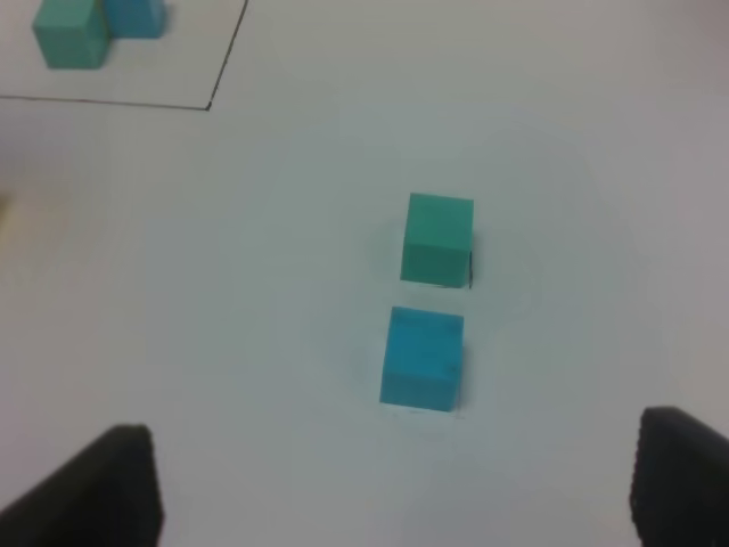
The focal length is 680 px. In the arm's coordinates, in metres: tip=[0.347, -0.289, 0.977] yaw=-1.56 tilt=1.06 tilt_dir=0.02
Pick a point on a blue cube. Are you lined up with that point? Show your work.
Blue cube: at (422, 357)
Going straight down, the gripper lands: below the picture
Offset right in the picture: about 0.024 m
Offset up in the picture: about 0.143 m
Picture right, in the arm's axes = (cos(yaw), sin(yaw)) = (cos(-1.56), sin(-1.56)) = (0.011, -1.000)
Picture up, in the arm's axes = (-sin(yaw), cos(yaw)) = (1.000, 0.011)
Move = offset right * picture right + offset up * picture up = 0.024 * (0.011, -1.000) + 0.143 * (1.000, 0.011) = (0.143, -0.022) m
Goal = tip + move = (0.347, -0.289) + (0.143, -0.022) = (0.490, -0.311) m
Distance to move = sqrt(0.143^2 + (-0.022)^2) = 0.145 m
Lined up (within 0.02 m)? 0.145 >= 0.02, so no
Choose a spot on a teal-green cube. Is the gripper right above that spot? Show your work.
Teal-green cube: at (439, 238)
Going straight down, the gripper lands: below the picture
Offset right in the picture: about 0.037 m
Offset up in the picture: about 0.216 m
Picture right, in the arm's axes = (cos(yaw), sin(yaw)) = (cos(-1.56), sin(-1.56)) = (0.011, -1.000)
Picture up, in the arm's axes = (-sin(yaw), cos(yaw)) = (1.000, 0.011)
Move = offset right * picture right + offset up * picture up = 0.037 * (0.011, -1.000) + 0.216 * (1.000, 0.011) = (0.216, -0.035) m
Goal = tip + move = (0.347, -0.289) + (0.216, -0.035) = (0.563, -0.324) m
Distance to move = sqrt(0.216^2 + (-0.035)^2) = 0.219 m
Lined up (within 0.02 m)? 0.219 >= 0.02, so no
